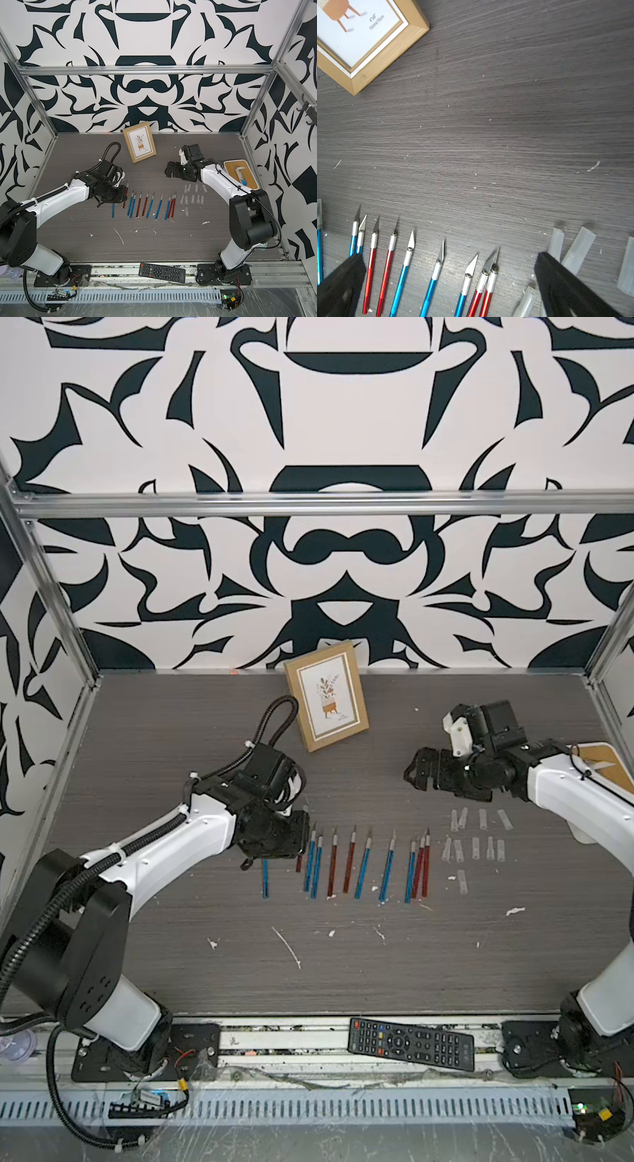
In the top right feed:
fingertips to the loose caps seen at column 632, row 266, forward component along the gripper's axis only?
3.0 cm
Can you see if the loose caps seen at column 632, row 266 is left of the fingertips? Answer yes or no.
No
